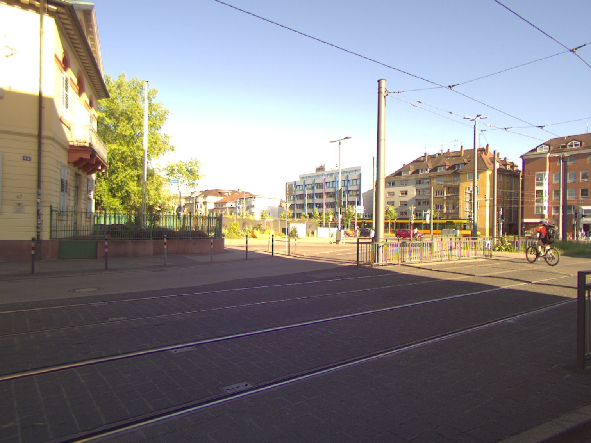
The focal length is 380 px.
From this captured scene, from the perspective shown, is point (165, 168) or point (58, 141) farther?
point (165, 168)

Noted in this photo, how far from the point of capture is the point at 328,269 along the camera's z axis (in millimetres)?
11501

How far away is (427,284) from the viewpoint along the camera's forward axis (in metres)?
9.16

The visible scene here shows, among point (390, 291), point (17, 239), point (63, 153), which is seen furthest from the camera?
point (63, 153)

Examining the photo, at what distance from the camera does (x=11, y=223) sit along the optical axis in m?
12.7

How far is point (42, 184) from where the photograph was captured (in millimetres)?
13227

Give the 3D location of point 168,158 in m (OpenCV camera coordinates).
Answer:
(-19.07, -9.11, 56.33)

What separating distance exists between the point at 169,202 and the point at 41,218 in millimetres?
46379

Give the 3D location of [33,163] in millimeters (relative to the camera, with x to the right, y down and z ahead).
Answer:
(-9342, -1985, 13044)

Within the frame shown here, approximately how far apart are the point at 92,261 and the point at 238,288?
24.5ft

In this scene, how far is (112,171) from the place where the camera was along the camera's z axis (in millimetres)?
50963

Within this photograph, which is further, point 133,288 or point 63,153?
point 63,153

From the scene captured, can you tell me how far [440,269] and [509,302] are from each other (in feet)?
16.8

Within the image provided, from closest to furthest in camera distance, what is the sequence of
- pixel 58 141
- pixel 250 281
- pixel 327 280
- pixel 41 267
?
pixel 250 281, pixel 327 280, pixel 41 267, pixel 58 141

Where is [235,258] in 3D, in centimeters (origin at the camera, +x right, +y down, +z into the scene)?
(-241, 144, 1521)

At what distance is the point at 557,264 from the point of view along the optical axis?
14.8 metres

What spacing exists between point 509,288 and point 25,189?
15.0m

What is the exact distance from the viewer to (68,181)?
1635 cm

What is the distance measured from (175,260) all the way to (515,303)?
35.0 feet

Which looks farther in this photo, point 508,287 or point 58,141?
point 58,141

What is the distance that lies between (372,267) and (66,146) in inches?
521

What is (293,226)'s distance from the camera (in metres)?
49.8

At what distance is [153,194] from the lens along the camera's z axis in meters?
57.1
